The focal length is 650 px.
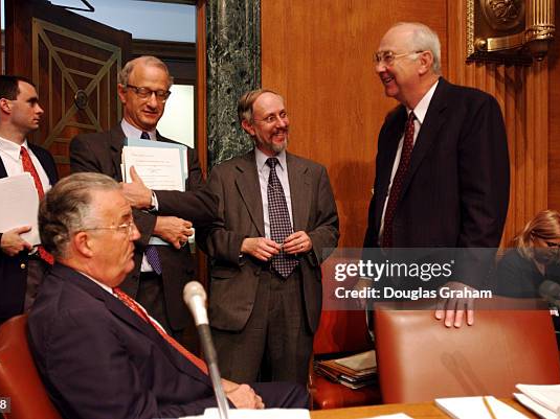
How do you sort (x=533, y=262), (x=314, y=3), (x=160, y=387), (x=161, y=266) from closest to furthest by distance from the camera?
(x=160, y=387) → (x=161, y=266) → (x=533, y=262) → (x=314, y=3)

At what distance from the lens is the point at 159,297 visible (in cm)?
267

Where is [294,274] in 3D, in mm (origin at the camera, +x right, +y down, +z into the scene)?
(66, 295, 2934)

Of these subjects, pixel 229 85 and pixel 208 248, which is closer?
pixel 208 248

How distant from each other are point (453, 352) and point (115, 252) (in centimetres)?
102

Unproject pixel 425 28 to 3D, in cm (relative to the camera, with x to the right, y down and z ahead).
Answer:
(58, -73, 261)

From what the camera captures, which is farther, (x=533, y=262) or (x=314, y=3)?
(x=314, y=3)

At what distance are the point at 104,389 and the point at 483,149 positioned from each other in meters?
1.59

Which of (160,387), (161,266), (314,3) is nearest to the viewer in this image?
(160,387)

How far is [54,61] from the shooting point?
3980mm

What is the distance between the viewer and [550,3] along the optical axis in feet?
12.5

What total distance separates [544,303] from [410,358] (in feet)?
1.71

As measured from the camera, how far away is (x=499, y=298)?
7.17 ft

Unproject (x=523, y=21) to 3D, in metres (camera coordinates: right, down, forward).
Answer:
(1.56, -1.20, 4.16)

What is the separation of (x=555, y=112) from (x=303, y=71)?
1817 mm

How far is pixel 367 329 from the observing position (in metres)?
2.81

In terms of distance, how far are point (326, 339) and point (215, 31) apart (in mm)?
1961

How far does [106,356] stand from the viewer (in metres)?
1.48

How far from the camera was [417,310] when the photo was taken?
6.47ft

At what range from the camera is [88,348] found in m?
1.48

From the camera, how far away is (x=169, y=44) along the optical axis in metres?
7.20

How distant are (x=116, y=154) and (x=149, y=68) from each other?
0.40m

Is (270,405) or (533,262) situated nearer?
(270,405)
